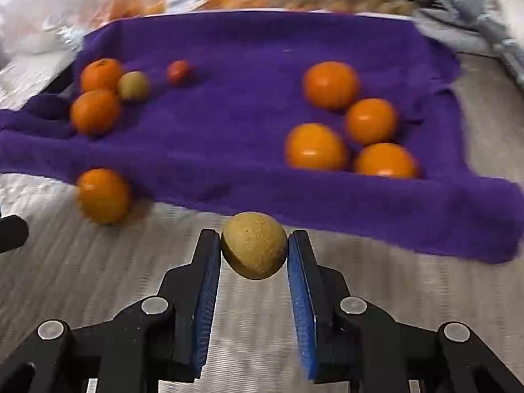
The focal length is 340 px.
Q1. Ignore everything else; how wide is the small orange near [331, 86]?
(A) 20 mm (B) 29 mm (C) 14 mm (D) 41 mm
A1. D

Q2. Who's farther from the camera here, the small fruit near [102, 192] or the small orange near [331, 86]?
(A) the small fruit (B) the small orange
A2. B

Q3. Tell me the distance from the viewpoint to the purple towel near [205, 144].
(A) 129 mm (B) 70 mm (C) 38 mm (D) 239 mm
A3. D

